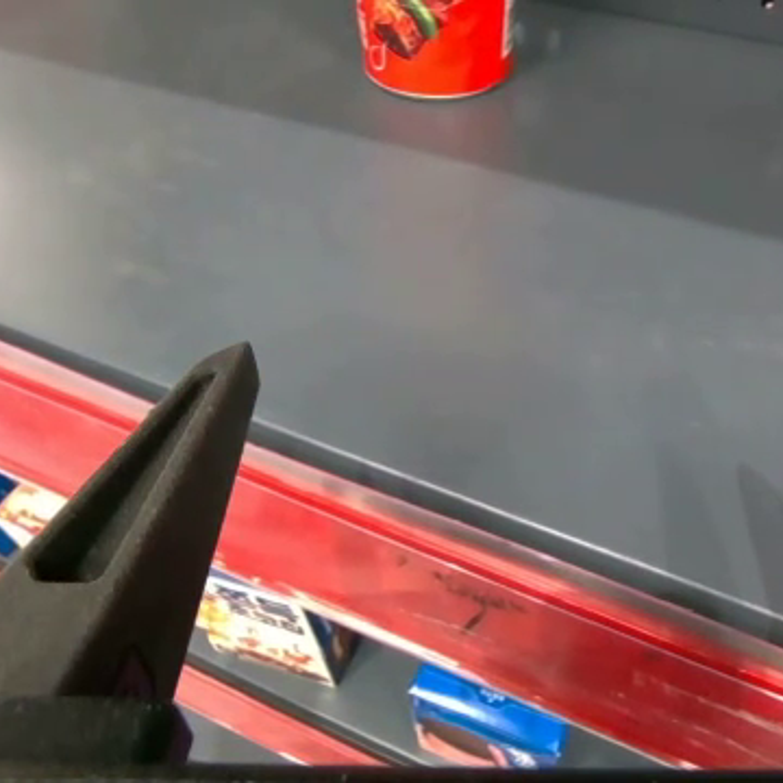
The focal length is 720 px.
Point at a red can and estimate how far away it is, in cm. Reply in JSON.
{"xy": [436, 42], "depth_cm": 32.8}
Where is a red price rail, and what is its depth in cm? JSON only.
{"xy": [640, 670], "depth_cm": 19.4}
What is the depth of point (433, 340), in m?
0.25
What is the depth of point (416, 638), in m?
0.22
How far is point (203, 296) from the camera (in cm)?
25.6
